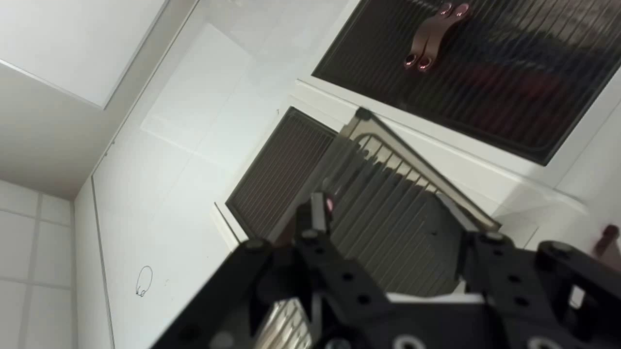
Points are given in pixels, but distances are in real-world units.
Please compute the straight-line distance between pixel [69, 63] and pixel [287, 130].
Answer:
I get 7.6 feet.
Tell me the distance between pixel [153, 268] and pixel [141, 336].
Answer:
Around 0.8 feet.
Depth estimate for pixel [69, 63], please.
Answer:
Depth: 7.3 feet.
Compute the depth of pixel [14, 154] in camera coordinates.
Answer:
Maybe 7.7 feet.
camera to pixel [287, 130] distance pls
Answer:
1.9 feet from the camera.
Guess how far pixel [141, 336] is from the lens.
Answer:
Roughly 4.1 feet.
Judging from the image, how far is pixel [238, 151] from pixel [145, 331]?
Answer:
2.3 feet or so.
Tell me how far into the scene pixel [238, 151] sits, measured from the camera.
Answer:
Roughly 4.1 feet.
